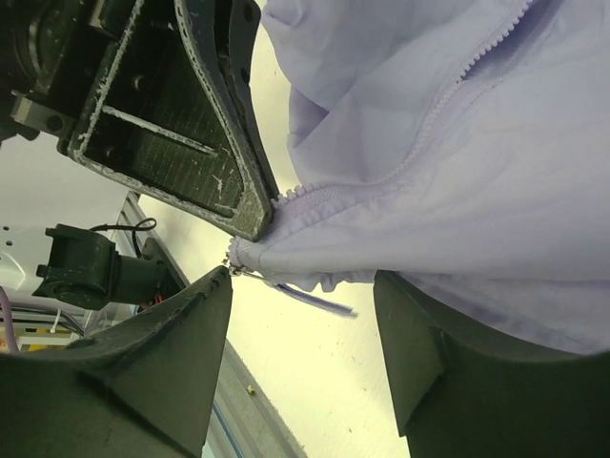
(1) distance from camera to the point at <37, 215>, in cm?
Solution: 66.4 cm
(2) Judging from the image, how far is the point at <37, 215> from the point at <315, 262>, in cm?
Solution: 72.9 cm
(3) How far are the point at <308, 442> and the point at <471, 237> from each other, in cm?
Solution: 20.8 cm
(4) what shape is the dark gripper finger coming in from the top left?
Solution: it's wedge-like, narrowing toward a blunt tip.
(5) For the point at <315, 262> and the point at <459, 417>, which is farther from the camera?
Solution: the point at <315, 262>
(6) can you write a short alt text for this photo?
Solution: a robot gripper holds the edge of a pale lavender zippered garment above a white surface.
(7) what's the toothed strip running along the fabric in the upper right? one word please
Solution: zipper
